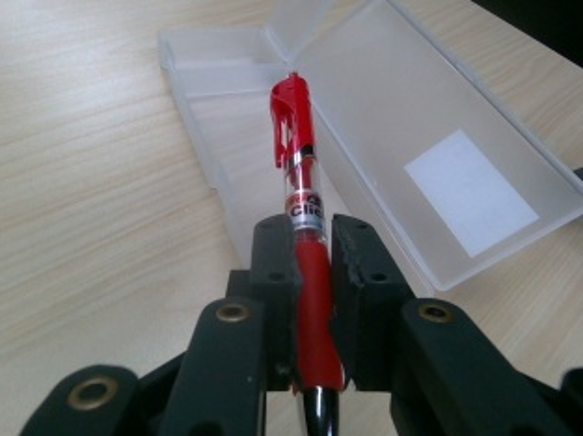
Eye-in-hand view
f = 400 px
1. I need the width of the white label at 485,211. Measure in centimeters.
3
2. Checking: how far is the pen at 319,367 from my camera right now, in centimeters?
9
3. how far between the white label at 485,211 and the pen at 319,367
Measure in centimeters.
13
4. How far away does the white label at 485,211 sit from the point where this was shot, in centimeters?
18
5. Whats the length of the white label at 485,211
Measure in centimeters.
5
